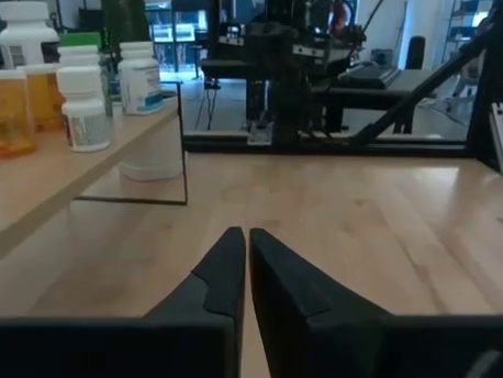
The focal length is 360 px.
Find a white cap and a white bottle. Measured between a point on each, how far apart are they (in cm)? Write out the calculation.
White cap: pixel (14, 10), depth ≈ 38.5 cm
White bottle: pixel (138, 66), depth ≈ 41.2 cm
Difference in the image plane ≈ 14.1 cm
Depth difference = 41.2 - 38.5 = 2.7 cm
Distance = sqrt(difference in the image plane^2 + depth difference^2) = sqrt(14.1^2 + 2.7^2) = 14.4 cm
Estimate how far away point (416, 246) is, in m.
0.409
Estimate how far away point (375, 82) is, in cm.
104.9
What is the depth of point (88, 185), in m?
0.261
